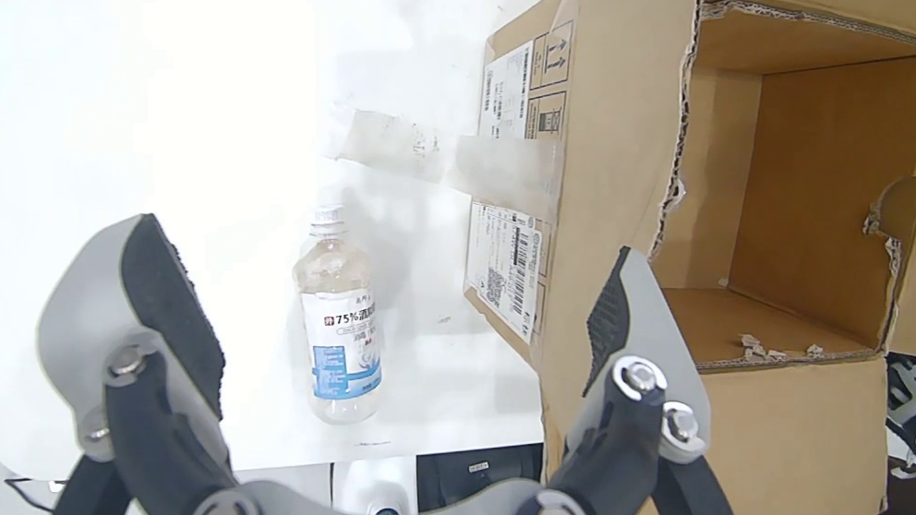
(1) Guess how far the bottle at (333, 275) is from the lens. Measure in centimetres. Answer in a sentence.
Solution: The bottle at (333, 275) has a depth from the camera of 34.8cm.
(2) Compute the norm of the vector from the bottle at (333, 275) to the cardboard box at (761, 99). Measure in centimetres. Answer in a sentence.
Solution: The Euclidean distance from the bottle at (333, 275) to the cardboard box at (761, 99) measures 46.3cm.
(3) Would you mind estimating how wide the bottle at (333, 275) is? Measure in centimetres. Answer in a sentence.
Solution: In reality, the bottle at (333, 275) is 5.8cm wide.
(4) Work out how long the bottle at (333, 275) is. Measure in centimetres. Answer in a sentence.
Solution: A ruler laid along the bottle at (333, 275) would read about 19.8cm.
